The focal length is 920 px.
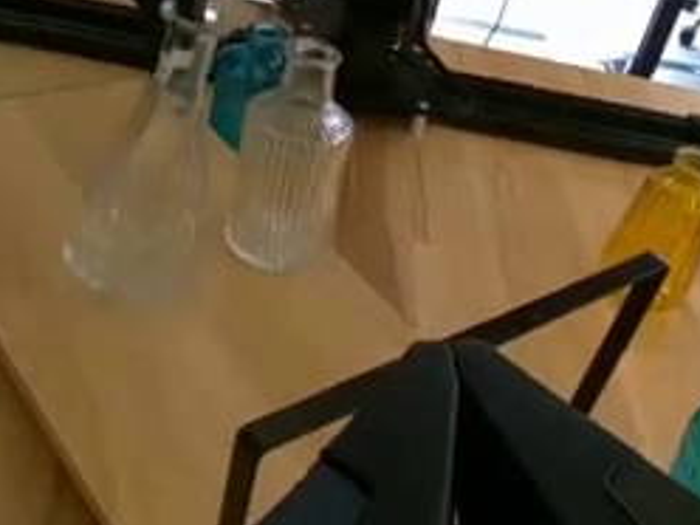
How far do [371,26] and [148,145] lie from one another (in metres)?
0.353

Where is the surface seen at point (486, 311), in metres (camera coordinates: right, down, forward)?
(0.092, 0.033, 0.612)

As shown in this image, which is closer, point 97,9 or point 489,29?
point 97,9

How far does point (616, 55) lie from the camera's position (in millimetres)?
2897

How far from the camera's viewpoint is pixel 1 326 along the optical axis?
17.86 inches

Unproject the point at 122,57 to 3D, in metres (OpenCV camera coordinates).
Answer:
(-0.189, -0.171, 0.760)

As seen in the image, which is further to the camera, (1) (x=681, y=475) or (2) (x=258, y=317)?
(2) (x=258, y=317)

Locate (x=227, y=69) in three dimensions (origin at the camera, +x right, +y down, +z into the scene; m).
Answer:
(-0.086, -0.137, 0.645)

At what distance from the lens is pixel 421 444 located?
0.077m

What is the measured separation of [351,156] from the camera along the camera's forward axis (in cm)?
72.6

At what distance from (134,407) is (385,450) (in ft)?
1.230

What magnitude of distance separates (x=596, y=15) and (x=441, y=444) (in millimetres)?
3312

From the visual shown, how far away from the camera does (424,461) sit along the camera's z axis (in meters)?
0.074

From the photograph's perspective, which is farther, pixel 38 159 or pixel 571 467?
pixel 38 159

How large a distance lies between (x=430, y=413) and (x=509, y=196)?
66.0 centimetres

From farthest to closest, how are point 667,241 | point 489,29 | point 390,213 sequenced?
point 489,29 → point 390,213 → point 667,241

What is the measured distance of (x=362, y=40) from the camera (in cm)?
74.6

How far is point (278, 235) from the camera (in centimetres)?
51.7

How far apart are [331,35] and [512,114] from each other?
183 millimetres

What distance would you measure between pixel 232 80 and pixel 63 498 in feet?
1.045

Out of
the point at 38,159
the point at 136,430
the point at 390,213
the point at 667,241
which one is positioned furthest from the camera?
the point at 390,213

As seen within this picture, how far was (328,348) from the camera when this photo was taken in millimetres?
489

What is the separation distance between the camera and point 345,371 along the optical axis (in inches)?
18.90
